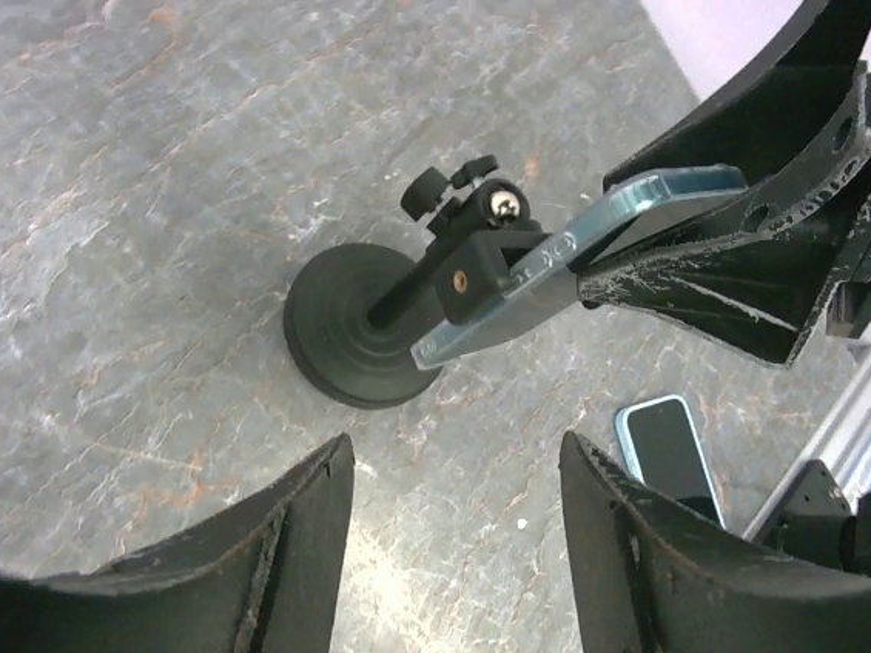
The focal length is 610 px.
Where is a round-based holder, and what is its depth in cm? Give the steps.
Pixel: (356, 361)
Endpoints: (362, 244), (362, 407)
Size in the image = 407 - 244 = 163 px
Real size ~ 10.9 cm
Distance = focal length * real size / size in the image = 610 * 10.9 / 163 = 40.8 cm
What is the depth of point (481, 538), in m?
0.410
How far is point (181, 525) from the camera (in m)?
0.327
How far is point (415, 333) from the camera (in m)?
0.389
